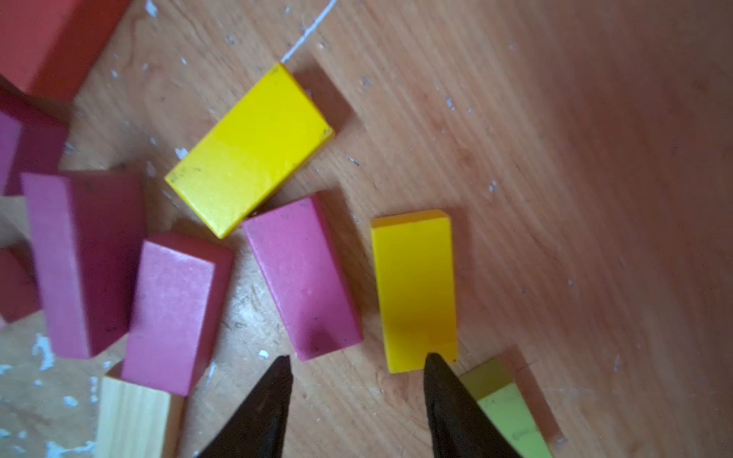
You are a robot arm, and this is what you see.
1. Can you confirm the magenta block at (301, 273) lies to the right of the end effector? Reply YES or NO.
NO.
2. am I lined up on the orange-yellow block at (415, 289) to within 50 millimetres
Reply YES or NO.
YES.
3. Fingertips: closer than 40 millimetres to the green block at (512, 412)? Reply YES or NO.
NO.
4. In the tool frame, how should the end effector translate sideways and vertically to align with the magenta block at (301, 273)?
2.4 centimetres to the left / 2.7 centimetres up.
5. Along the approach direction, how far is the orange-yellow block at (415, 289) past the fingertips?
Approx. 2.0 centimetres.
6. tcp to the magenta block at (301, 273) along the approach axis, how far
Approx. 2.0 centimetres.
